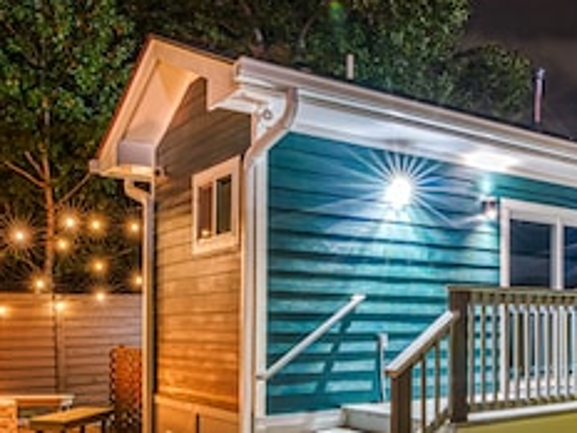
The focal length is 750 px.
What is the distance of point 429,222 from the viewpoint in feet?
23.7

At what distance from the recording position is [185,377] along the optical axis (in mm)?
7687

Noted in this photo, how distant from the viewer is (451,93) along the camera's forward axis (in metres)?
17.1

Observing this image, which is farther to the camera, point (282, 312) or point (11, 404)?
point (11, 404)

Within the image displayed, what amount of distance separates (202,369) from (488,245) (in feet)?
10.3

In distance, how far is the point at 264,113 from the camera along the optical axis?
20.3ft

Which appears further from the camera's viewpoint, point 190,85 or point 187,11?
point 187,11

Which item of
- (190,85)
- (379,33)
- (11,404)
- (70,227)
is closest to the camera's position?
(190,85)

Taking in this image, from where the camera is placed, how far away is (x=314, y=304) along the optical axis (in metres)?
6.49

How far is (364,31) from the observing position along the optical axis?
54.1ft

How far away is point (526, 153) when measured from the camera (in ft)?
23.2

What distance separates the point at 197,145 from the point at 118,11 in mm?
8800

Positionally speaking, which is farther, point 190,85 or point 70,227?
point 70,227

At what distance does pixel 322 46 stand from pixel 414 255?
1004 centimetres

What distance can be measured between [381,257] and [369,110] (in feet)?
4.75

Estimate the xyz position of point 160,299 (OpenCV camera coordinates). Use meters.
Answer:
(-1.32, 0.94, 8.52)

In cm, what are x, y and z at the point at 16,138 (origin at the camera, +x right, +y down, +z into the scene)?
(-423, -116, 1364)

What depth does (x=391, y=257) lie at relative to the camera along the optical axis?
275 inches

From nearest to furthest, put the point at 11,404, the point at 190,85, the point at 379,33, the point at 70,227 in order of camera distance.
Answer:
the point at 190,85, the point at 11,404, the point at 70,227, the point at 379,33

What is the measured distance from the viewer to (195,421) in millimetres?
7225

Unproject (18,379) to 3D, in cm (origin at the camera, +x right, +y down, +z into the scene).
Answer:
(-360, 231, 1111)

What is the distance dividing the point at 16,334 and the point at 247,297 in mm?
6067

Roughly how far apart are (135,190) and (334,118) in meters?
3.42
